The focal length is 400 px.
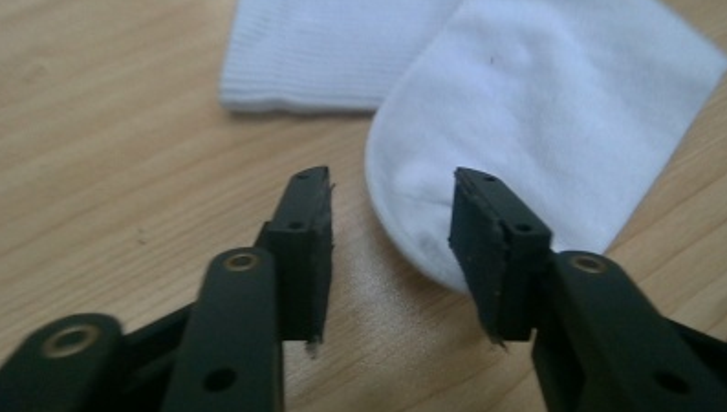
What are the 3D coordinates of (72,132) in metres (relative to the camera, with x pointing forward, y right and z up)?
(0.145, -0.106, 0.027)

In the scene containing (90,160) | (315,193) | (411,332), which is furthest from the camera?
(90,160)

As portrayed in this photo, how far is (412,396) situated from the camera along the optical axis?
10.6cm

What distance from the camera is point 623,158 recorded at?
0.400 ft

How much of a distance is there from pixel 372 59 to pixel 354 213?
2.50 inches

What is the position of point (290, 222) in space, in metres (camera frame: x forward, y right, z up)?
(0.080, -0.015, -0.003)

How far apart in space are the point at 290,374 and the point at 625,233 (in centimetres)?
10.9

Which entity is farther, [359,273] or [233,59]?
[233,59]

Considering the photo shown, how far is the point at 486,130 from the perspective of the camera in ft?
0.395

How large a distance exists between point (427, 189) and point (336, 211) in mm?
33

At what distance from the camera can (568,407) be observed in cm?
6.4

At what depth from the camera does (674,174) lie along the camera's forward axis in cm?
12.9

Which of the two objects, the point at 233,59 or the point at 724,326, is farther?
the point at 233,59

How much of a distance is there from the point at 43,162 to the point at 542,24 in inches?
7.05

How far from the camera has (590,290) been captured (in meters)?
0.065

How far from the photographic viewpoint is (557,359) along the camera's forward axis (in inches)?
2.73

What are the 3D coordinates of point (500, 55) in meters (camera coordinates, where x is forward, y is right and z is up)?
(0.133, 0.046, 0.050)

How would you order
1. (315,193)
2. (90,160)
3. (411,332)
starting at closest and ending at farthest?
(315,193) < (411,332) < (90,160)

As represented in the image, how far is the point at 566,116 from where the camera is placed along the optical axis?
0.408ft

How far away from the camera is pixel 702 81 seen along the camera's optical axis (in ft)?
0.421

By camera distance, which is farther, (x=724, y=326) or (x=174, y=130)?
(x=174, y=130)

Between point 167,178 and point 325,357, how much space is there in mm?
80

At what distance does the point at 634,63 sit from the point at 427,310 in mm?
106
